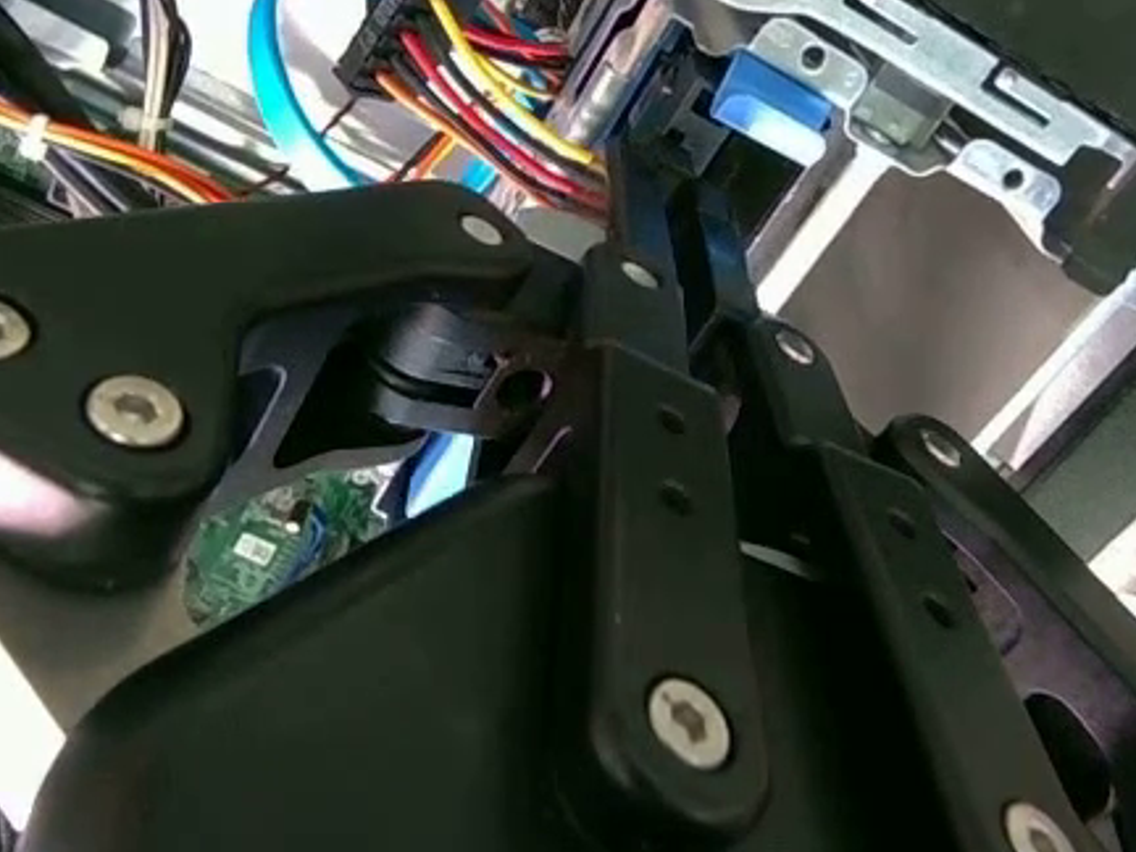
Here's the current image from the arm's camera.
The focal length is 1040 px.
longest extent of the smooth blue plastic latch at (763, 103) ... 1.5 centimetres
